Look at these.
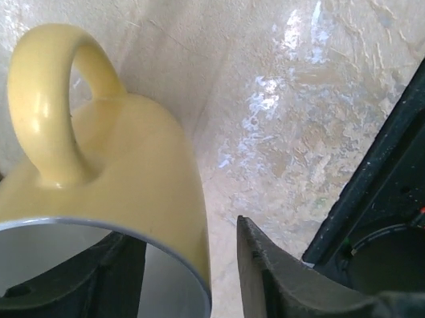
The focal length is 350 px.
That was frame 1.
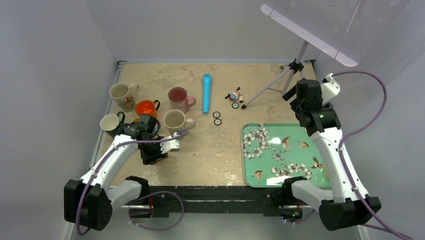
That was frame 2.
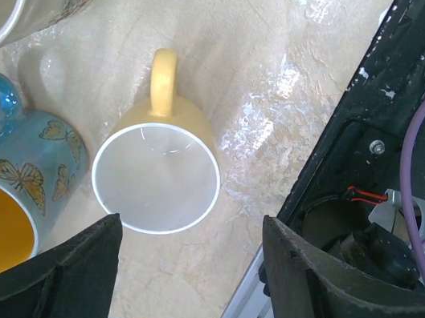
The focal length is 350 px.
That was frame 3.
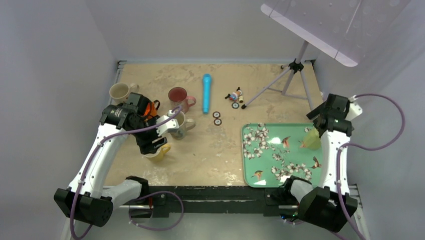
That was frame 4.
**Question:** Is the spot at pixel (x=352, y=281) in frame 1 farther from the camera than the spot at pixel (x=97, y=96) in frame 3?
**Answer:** No

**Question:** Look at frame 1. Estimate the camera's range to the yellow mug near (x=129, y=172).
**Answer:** 104 mm

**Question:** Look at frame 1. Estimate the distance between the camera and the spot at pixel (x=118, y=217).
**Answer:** 87 mm

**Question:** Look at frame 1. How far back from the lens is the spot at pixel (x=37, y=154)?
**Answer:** 82 mm

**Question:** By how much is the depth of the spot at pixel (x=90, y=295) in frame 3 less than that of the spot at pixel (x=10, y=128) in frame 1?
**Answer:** 74 mm

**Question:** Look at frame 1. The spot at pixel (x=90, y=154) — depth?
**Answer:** 102 mm

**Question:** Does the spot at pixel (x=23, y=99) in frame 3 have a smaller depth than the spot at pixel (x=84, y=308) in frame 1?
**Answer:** No

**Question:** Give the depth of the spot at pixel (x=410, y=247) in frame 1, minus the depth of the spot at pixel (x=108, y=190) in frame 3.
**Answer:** -32 mm

